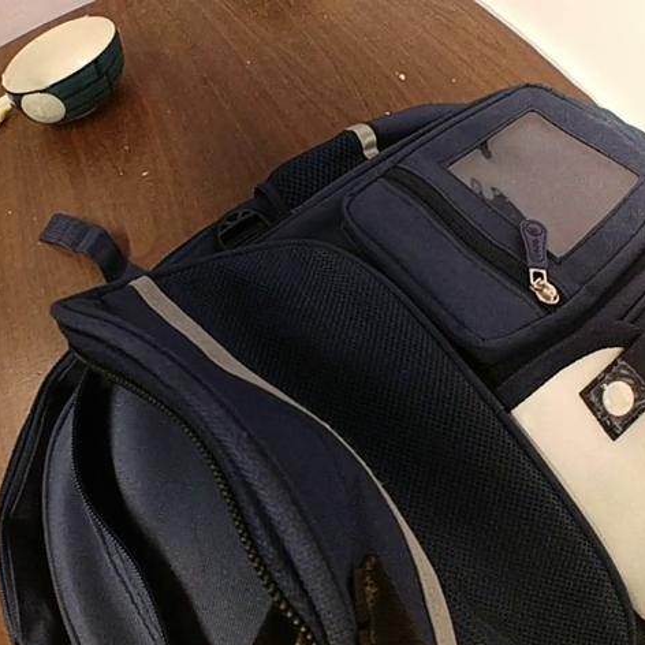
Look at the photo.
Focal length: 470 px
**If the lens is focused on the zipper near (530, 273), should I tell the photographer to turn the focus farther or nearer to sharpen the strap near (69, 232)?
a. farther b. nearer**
a. farther

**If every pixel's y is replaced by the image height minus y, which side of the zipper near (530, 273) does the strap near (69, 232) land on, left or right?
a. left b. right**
a. left

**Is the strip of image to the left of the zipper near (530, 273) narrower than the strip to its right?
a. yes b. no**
b. no

